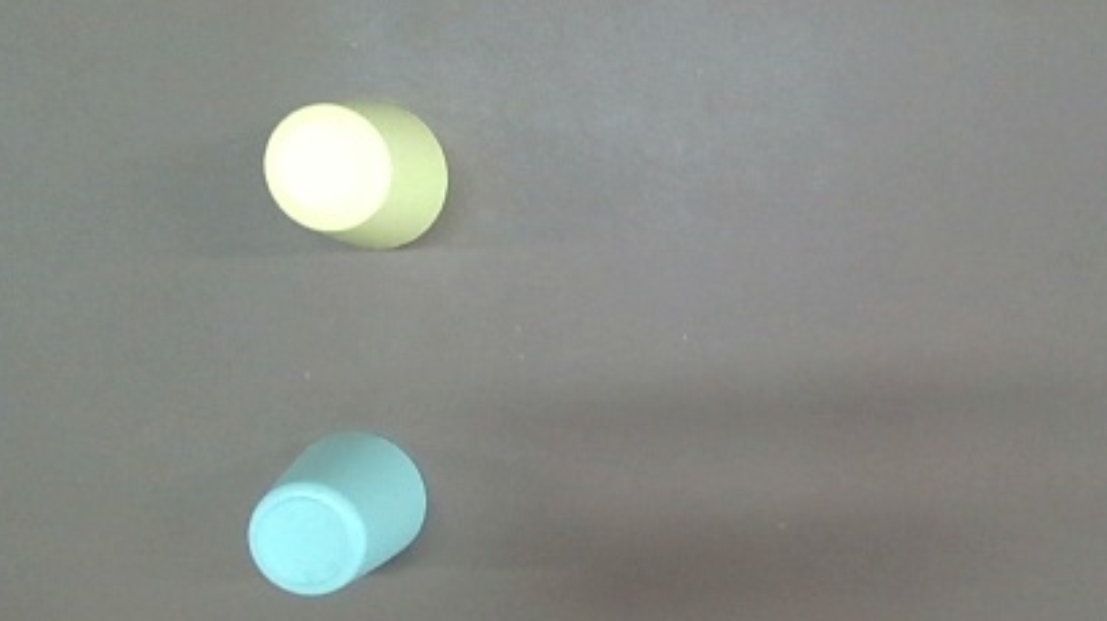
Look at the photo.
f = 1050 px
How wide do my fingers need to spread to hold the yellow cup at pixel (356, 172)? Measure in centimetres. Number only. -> 6.5
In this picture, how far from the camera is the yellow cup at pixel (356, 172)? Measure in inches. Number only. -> 18.3
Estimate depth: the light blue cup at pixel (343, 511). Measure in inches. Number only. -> 19.3
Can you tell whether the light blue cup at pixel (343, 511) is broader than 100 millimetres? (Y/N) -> N
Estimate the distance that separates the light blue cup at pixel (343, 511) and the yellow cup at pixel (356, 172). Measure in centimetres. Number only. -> 15.6
